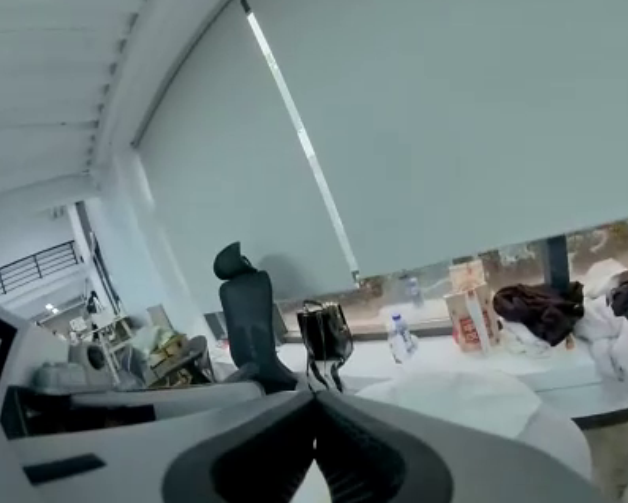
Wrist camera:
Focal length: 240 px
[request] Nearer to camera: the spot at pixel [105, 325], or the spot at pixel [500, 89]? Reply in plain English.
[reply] Out of the spot at pixel [105, 325] and the spot at pixel [500, 89], closest to the camera is the spot at pixel [500, 89].
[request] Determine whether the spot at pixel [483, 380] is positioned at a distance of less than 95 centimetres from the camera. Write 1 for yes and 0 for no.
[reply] 1
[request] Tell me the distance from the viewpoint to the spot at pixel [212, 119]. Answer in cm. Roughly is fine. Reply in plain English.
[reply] The photo places the spot at pixel [212, 119] at a depth of 144 centimetres.
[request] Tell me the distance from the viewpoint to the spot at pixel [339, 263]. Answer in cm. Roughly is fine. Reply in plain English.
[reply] The distance between the lens and the spot at pixel [339, 263] is 119 centimetres.
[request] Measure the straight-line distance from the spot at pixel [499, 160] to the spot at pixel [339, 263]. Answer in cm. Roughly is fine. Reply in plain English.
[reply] Going straight from the spot at pixel [499, 160] to the spot at pixel [339, 263] covers 81 centimetres.
